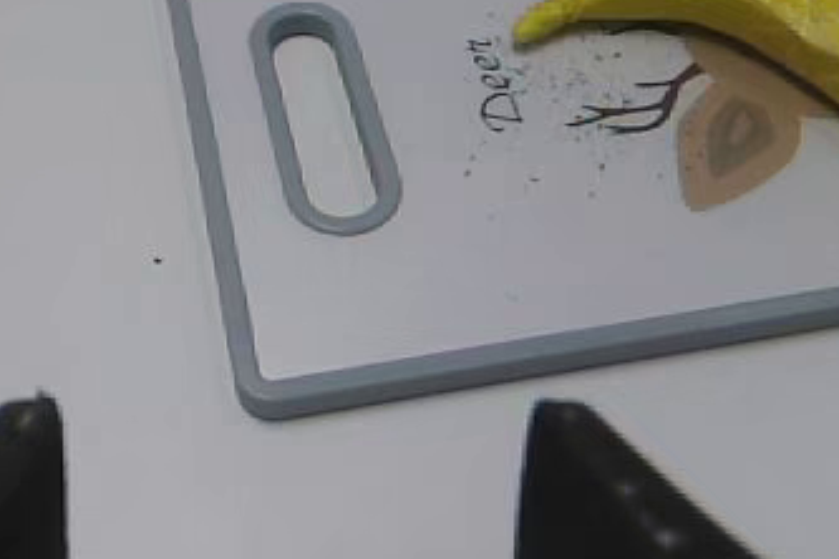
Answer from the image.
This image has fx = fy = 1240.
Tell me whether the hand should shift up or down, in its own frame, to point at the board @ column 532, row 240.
down
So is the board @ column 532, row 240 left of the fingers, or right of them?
right
